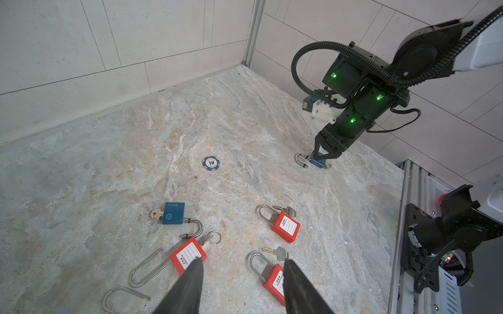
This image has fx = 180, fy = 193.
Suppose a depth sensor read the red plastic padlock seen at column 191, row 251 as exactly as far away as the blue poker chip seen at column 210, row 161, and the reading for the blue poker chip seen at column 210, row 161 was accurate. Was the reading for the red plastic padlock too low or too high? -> Too high
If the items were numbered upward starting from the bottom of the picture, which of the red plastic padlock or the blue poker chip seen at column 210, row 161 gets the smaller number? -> The red plastic padlock
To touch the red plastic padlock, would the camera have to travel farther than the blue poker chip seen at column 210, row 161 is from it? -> No
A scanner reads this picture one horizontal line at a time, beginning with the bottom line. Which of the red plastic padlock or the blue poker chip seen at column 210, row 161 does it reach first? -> The red plastic padlock
